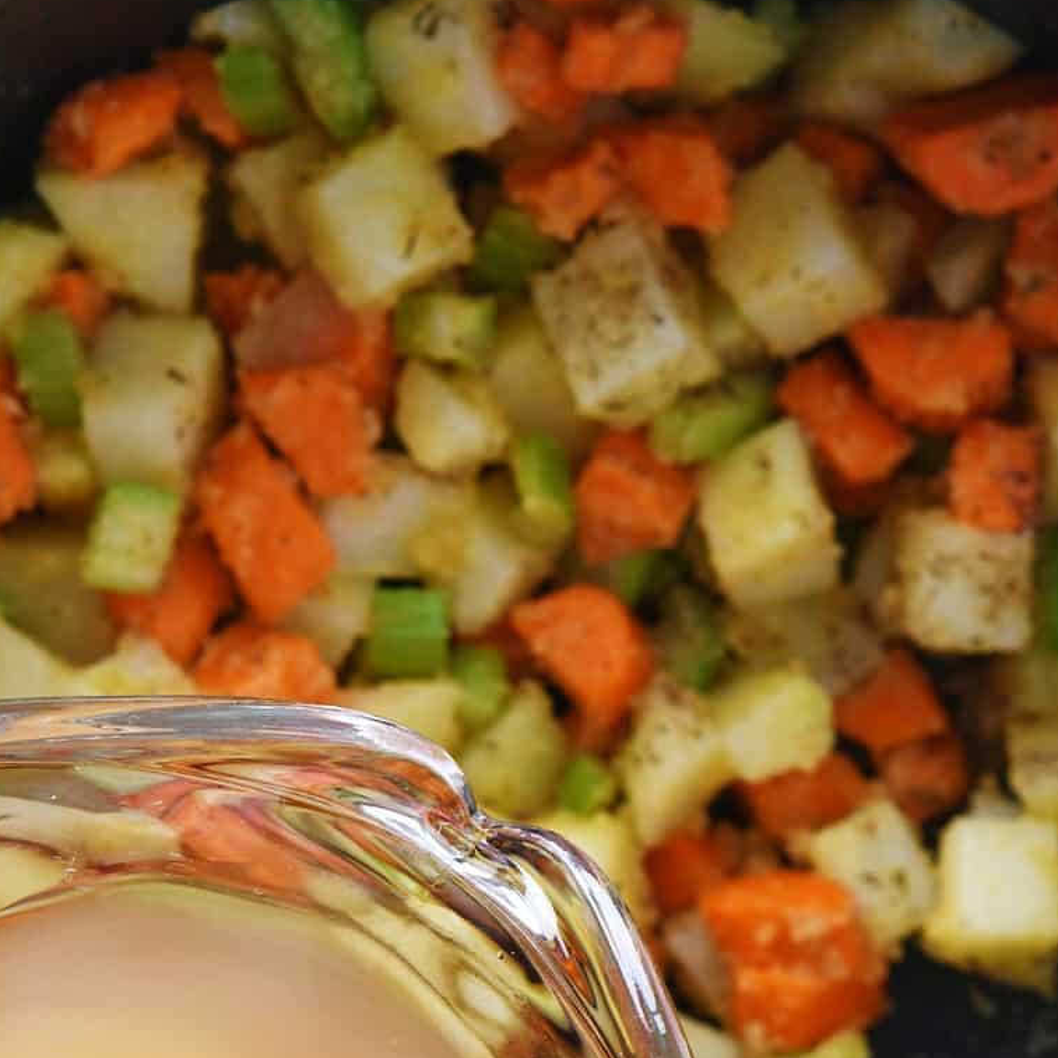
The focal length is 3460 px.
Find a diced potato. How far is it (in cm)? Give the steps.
Location: (895, 55)
Edges: (794, 76), (1013, 38)
Span in the image = √((1013 - 794)² + (76 - 38)²) = 222 px
True span ≈ 2.8 cm
Depth = focal length × true span / span in the image = 3460 × 2.8 / 222 = 43.6 cm
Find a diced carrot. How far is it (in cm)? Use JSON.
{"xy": [995, 143], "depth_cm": 43.9}
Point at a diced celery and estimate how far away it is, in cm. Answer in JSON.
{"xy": [329, 55], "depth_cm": 43.1}
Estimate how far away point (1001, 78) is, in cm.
44.5
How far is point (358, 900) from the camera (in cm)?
37.2
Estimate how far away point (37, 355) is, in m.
0.439
